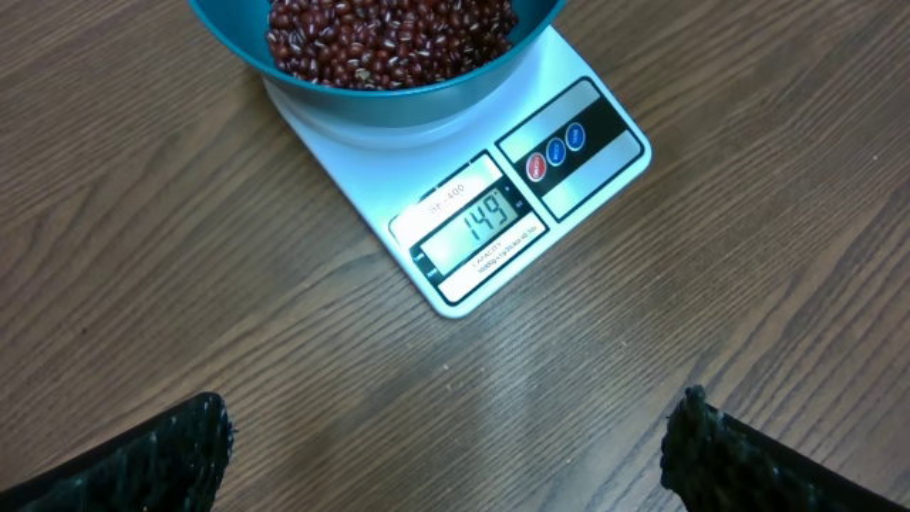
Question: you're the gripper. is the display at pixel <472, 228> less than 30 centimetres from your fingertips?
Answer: Yes

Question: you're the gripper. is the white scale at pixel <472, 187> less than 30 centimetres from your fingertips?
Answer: Yes

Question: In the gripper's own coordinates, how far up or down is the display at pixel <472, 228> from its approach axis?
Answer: 2.1 centimetres down

